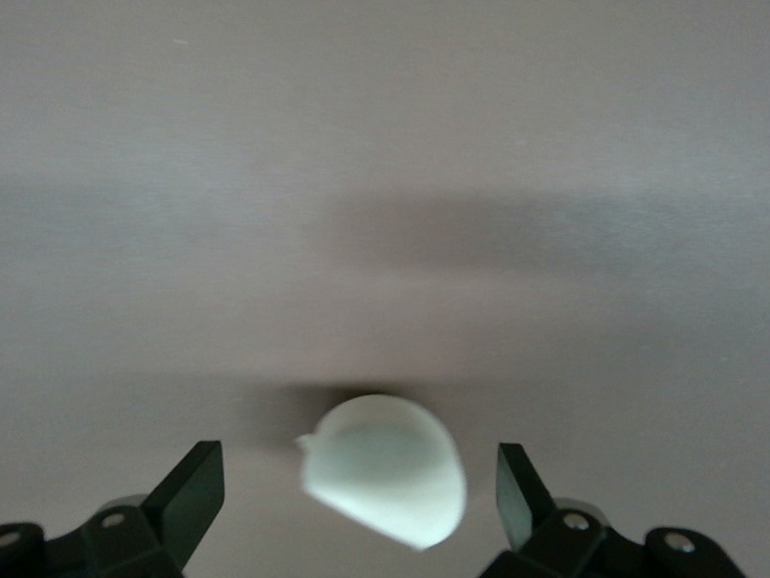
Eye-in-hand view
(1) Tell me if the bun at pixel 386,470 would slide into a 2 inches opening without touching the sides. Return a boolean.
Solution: false
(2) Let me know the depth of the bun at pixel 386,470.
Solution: 6.8 inches
